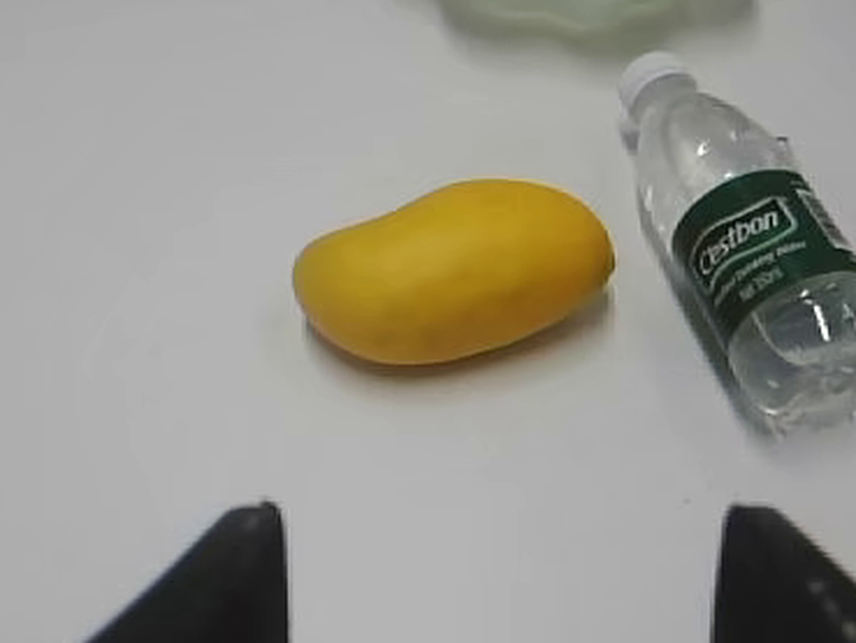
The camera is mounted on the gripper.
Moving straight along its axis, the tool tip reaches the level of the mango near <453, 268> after 28 cm.
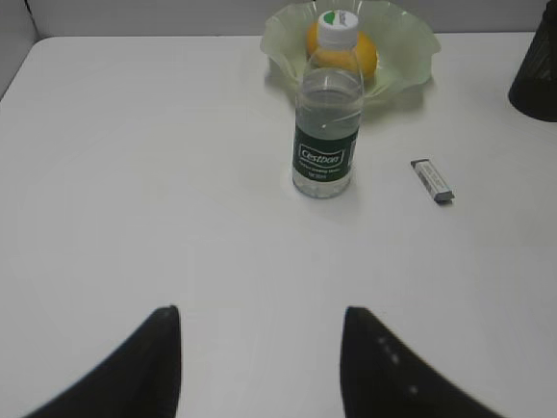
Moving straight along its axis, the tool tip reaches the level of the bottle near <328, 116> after 31 cm.
